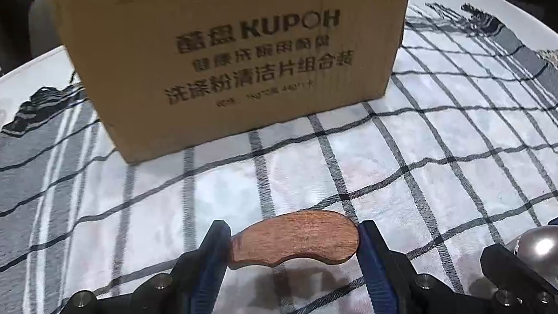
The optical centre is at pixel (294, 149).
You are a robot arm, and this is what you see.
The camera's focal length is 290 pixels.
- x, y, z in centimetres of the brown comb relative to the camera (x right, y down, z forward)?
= (1.3, 3.3, 11.3)
